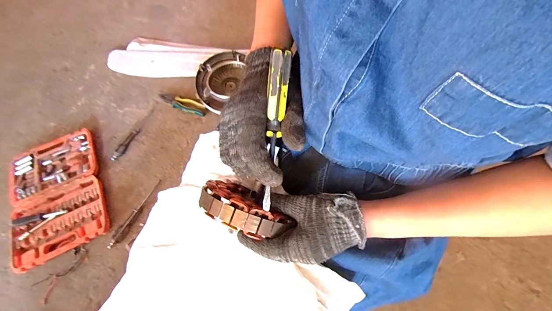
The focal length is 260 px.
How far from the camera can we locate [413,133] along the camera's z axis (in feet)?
0.719

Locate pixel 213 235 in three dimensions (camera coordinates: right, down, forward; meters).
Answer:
(-0.090, 0.115, 0.373)

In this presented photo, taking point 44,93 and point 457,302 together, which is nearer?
point 457,302

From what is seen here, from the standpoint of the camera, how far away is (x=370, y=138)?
21.3cm

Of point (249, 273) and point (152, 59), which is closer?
point (249, 273)

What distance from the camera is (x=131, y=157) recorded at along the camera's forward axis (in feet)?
2.673

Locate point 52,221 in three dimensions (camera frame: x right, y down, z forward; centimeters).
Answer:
(-60.3, 17.8, 70.1)

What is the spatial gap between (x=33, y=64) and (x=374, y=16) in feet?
4.359

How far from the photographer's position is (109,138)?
0.847 metres

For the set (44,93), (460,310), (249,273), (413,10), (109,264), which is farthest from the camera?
(44,93)

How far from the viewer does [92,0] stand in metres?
1.167

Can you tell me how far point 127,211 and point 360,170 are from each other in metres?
0.670

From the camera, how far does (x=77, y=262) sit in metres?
0.669

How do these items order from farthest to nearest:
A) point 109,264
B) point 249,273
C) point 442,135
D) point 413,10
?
point 109,264, point 249,273, point 442,135, point 413,10

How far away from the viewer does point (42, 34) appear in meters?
1.052

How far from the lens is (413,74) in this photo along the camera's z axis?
0.627ft

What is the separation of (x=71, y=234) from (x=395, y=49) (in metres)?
0.865

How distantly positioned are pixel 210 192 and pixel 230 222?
0.048 m

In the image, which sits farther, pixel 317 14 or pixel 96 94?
pixel 96 94

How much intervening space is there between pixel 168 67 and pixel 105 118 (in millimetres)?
291

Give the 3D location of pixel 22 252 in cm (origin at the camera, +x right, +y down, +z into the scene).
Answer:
(-66.6, 25.4, 68.4)

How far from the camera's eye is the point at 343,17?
6.78 inches

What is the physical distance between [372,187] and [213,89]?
2.366 feet
